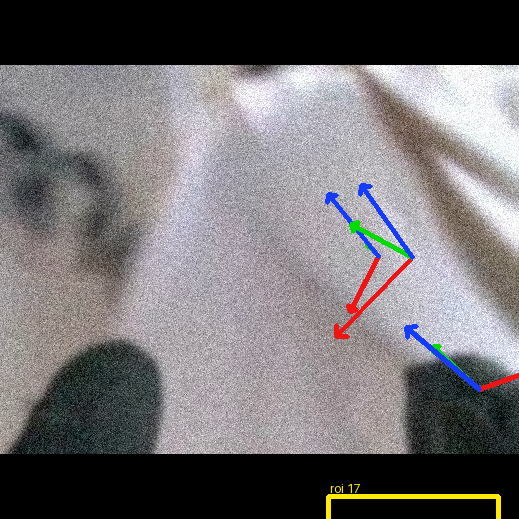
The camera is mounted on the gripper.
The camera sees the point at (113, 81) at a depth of 0.477 m.
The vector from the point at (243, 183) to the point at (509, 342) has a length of 0.107 m.
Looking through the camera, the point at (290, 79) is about 0.247 m away.
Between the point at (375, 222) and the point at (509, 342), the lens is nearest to the point at (509, 342).
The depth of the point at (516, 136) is 0.202 m.
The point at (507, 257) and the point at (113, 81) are 0.350 m apart.
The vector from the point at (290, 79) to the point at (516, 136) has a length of 0.079 m.
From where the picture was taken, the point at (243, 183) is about 0.250 m away.
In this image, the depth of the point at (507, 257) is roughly 0.187 m.
